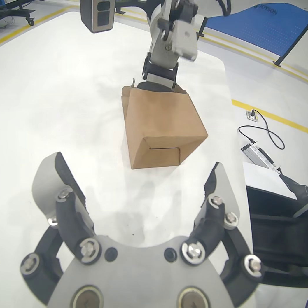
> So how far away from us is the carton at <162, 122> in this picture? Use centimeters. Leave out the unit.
16.3
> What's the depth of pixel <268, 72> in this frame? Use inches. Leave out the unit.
84.4
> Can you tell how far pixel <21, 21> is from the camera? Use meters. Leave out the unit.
1.547
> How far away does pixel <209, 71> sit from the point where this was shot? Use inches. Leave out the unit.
17.3
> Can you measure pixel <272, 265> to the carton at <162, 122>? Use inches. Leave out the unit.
28.8
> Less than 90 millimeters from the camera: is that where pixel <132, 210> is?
No.
